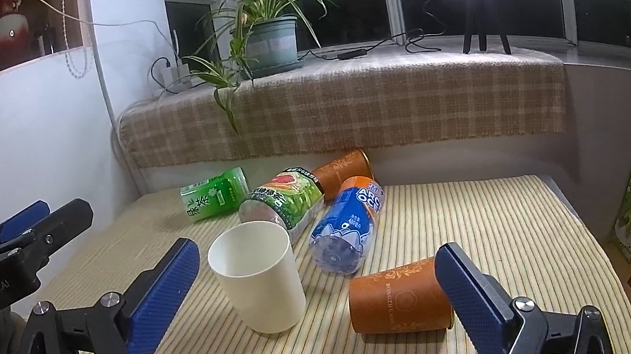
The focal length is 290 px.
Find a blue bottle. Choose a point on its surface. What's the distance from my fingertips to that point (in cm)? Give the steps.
Where the fingertips would meet: at (316, 235), depth ≈ 12.9 cm
Blue bottle: at (347, 229), depth ≈ 29.3 cm
Forward = object depth - fingertip depth = 29.3 - 12.9 = 16.4 cm
Right of the fingertips ≈ 3.4 cm
Down from the fingertips ≈ 4.0 cm
Straight-line distance = sqrt(forward^2 + right^2 + down^2) = sqrt(16.4^2 + 3.4^2 + 4.0^2) = 17.2 cm
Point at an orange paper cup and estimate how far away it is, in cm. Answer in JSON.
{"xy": [398, 303], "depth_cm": 20.2}
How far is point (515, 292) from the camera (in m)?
0.219
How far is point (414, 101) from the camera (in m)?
0.428
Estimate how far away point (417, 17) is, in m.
1.049
